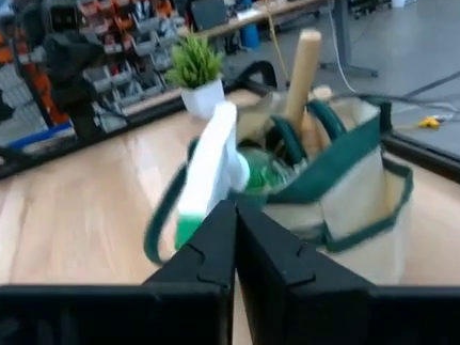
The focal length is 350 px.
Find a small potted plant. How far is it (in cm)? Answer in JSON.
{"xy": [192, 74], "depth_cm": 65.6}
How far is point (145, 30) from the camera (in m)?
2.220
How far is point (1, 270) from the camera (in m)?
0.444
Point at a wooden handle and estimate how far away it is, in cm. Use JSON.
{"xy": [306, 60], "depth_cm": 27.1}
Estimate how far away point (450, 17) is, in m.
3.580
